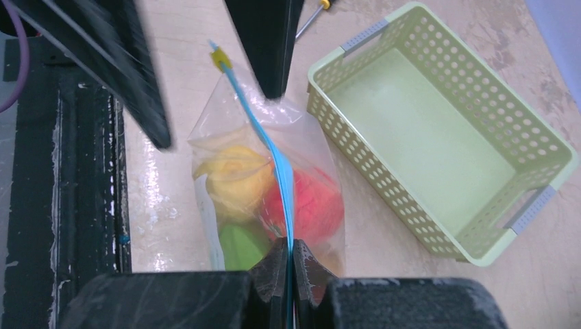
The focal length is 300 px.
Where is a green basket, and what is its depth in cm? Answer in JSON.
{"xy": [462, 159], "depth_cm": 43.3}
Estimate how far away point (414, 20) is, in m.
0.420
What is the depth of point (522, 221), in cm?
32.7
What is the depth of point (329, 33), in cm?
47.4
